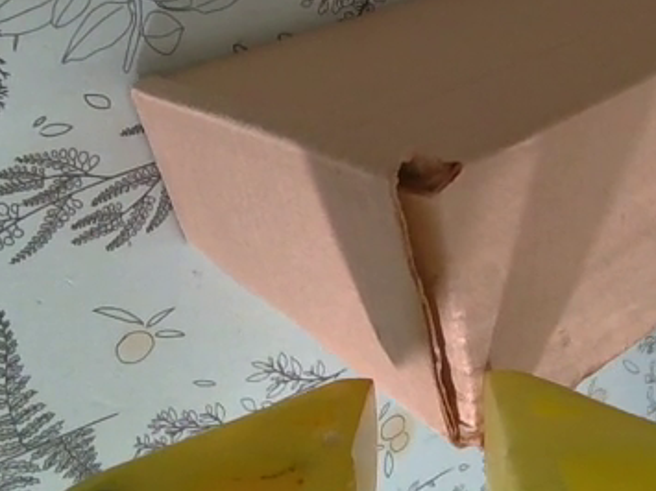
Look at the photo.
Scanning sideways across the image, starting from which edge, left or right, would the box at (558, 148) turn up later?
left
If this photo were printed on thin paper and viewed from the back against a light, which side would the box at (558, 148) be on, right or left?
left
